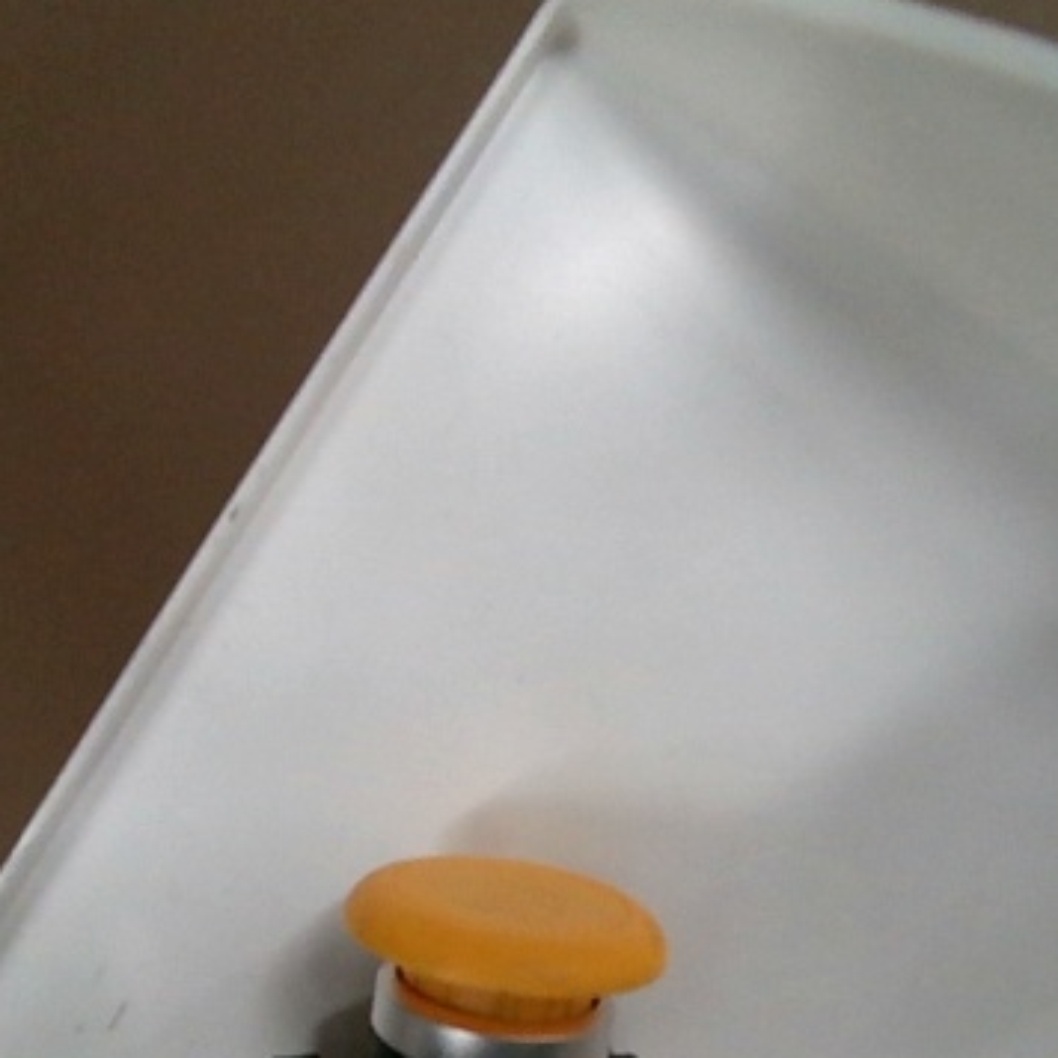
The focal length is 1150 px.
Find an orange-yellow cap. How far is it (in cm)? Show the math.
Pixel: (509, 943)
Edges: (348, 900), (656, 977)
Span in pixels = sqrt((656 - 348)**2 + (977 - 900)**2) = 317 px
Real span ~ 3.8 cm
Depth = focal length * real span / span in pixels = 1150 * 3.8 / 317 = 13.8 cm
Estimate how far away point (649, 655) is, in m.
0.16
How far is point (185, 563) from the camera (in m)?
0.17
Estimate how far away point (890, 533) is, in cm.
16.1
